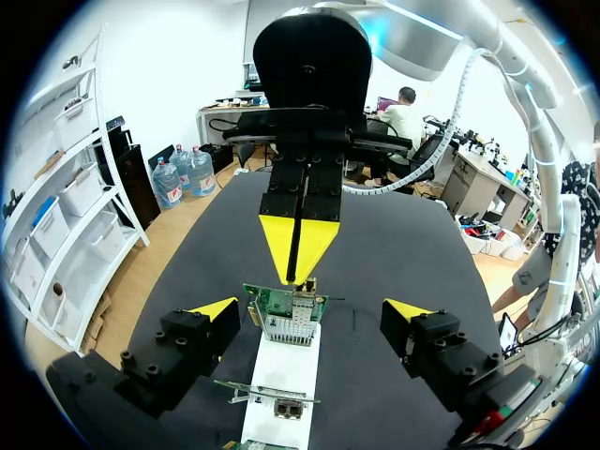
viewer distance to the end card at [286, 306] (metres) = 0.156
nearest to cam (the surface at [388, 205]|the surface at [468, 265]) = surface at [468, 265]
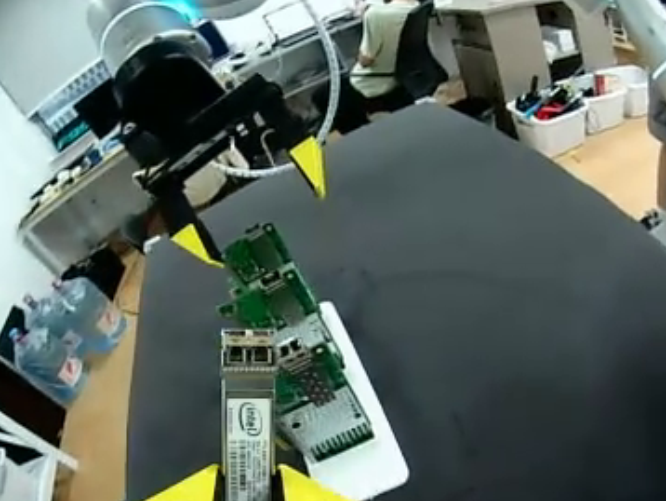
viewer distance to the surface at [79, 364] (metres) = 1.711
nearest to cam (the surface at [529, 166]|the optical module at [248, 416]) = optical module at [248, 416]
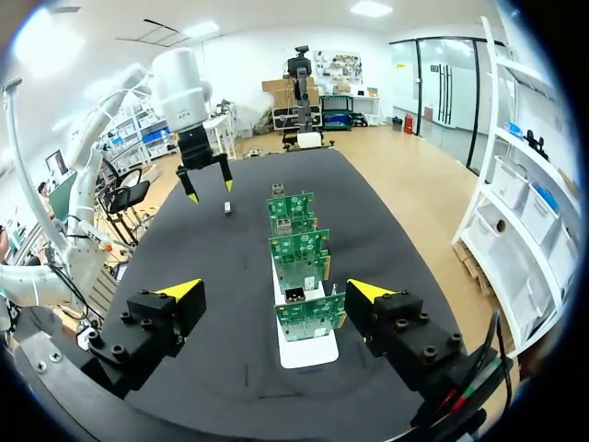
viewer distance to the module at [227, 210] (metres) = 0.501
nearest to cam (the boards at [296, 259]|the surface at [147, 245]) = boards at [296, 259]
